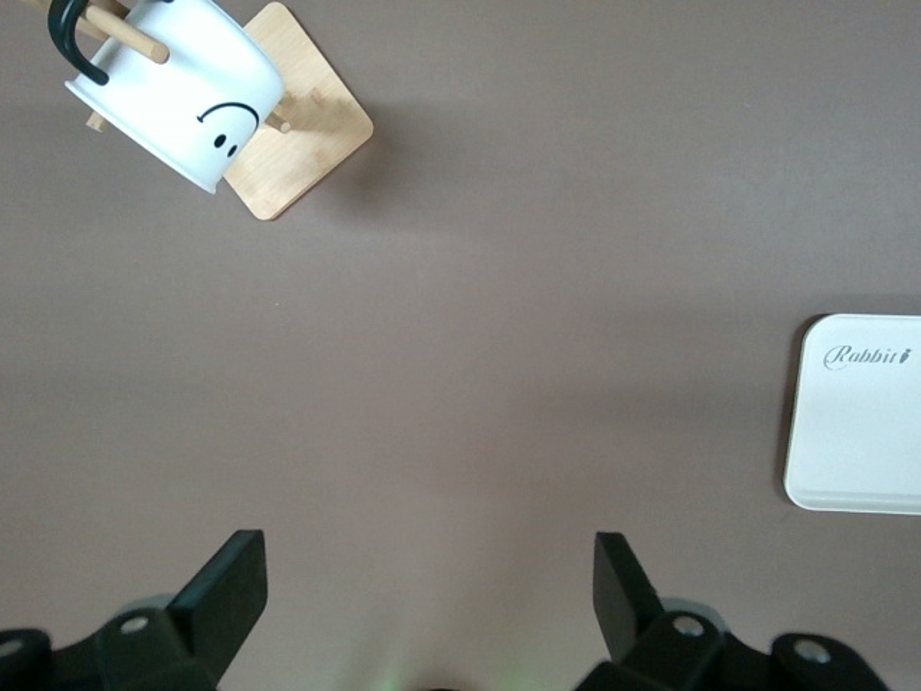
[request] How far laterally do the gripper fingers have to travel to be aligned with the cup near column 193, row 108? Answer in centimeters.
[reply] It comes to 14.4 cm left.
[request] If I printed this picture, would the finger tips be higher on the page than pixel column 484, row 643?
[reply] Yes.
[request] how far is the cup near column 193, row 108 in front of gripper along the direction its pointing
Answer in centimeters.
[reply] 16.5 cm more.
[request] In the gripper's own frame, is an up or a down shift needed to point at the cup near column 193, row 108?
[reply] Move up.
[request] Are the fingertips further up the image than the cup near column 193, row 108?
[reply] No.
